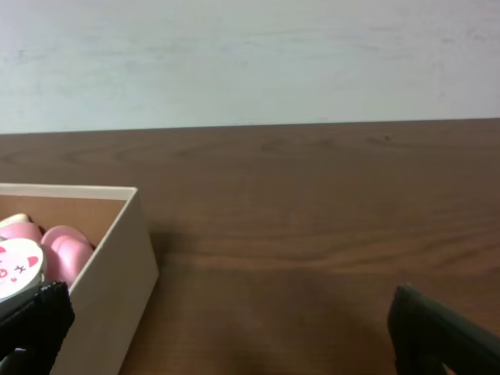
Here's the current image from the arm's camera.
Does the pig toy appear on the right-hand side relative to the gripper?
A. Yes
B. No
B
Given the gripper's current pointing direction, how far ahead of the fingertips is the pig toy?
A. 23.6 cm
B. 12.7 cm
B
